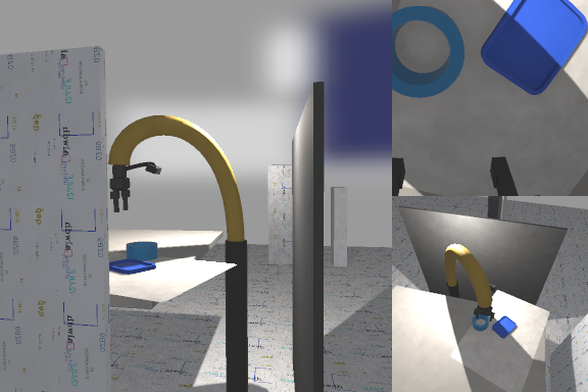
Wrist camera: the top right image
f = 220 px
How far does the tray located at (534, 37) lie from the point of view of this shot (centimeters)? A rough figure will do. 29 cm
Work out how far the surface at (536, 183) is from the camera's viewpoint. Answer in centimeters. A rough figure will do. 41 cm
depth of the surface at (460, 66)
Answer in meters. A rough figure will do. 0.24 m
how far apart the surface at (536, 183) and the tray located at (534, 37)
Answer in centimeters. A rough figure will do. 28 cm
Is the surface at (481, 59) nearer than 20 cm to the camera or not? nope
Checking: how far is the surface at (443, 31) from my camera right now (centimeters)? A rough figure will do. 22 cm
